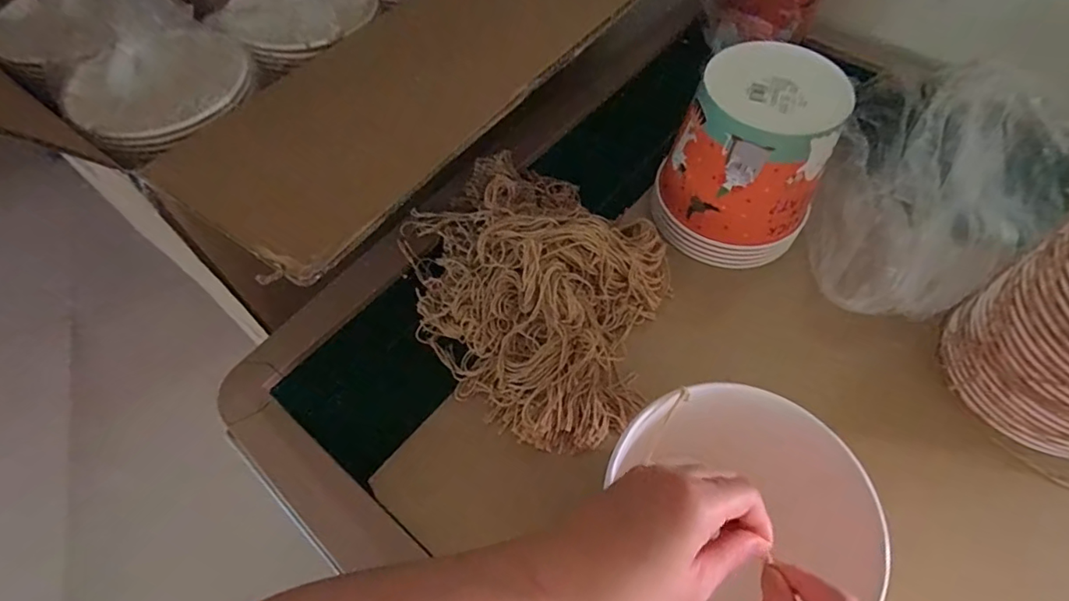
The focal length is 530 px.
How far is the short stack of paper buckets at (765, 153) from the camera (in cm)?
53.9
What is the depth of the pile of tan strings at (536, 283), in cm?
50.9
